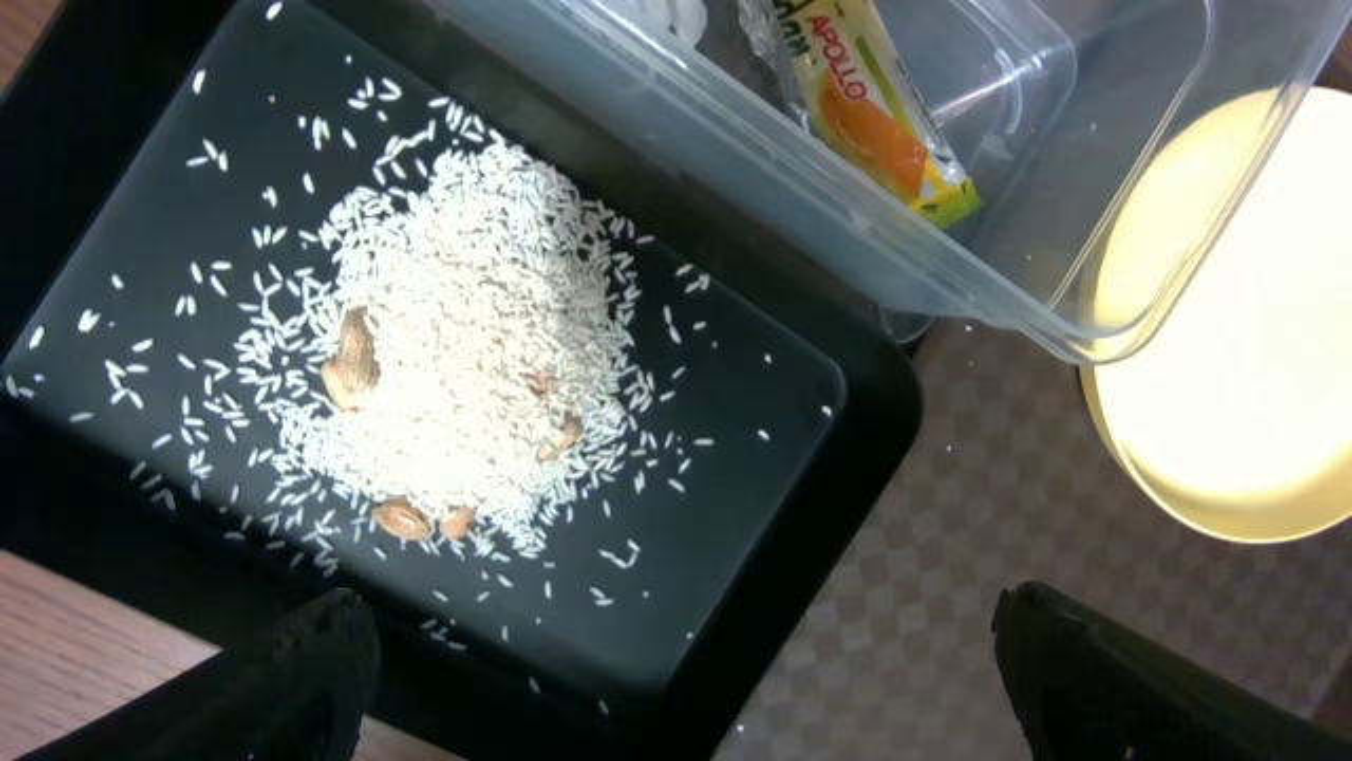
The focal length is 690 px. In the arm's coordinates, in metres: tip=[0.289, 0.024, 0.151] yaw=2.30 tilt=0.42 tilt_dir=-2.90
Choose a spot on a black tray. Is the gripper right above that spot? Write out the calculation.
Black tray: pixel (740, 567)
Going straight down, the gripper lands at: (588, 437)
Offset right in the picture ≈ 0.059 m
Offset up in the picture ≈ -0.053 m
Picture right, in the arm's axes = (cos(yaw), sin(yaw)) = (cos(2.30), sin(2.30)) = (-0.666, 0.746)
Picture up, in the arm's axes = (-sin(yaw), cos(yaw)) = (-0.746, -0.666)
Move = offset right * picture right + offset up * picture up = 0.059 * (-0.666, 0.746) + (-0.053) * (-0.746, -0.666) = (0.000, 0.079) m
Goal = tip + move = (0.289, 0.024) + (0.000, 0.079) = (0.289, 0.103) m
Length of the move = sqrt(0.000^2 + 0.079^2) = 0.079 m
Lined up (within 0.02 m)? 0.079 >= 0.02, so no
